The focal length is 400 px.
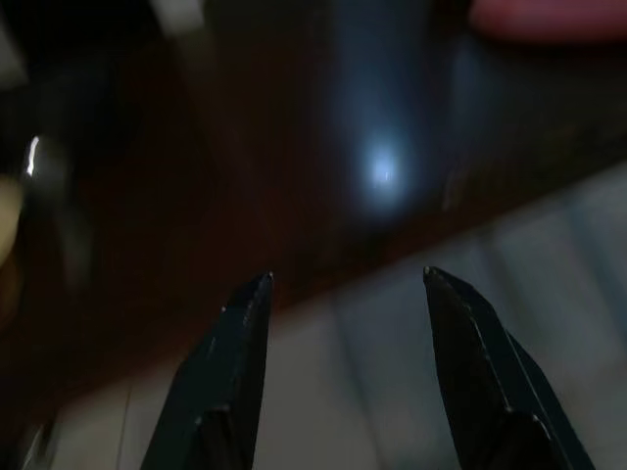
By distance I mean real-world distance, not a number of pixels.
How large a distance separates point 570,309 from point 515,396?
0.92 meters

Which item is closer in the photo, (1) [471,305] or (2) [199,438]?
(2) [199,438]

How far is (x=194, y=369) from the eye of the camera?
72mm

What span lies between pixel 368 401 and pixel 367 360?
0.09 meters

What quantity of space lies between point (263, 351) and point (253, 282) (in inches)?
0.66

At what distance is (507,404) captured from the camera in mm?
66

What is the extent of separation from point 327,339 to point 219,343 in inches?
34.06

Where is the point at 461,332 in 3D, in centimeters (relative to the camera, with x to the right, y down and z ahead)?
(3.0, 2.1, 8.4)

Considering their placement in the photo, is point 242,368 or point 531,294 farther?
point 531,294

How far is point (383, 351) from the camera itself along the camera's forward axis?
2.846 ft

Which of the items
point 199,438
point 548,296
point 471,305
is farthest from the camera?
point 548,296

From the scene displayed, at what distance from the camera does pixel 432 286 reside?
0.10m

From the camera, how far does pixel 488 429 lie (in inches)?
2.79

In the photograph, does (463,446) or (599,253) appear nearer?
(463,446)

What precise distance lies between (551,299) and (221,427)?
0.95 m

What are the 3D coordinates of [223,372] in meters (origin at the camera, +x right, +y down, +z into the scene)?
(-0.016, 0.024, 0.071)

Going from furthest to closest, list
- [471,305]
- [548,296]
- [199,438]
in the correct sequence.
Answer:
[548,296] > [471,305] > [199,438]

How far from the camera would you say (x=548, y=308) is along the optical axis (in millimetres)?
843

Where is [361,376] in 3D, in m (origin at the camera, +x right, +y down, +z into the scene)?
(0.097, 0.300, 0.846)

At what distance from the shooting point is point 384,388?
0.82 m

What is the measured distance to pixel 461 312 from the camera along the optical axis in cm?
8.5

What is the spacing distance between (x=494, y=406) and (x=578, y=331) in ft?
2.97

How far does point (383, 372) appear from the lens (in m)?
0.84
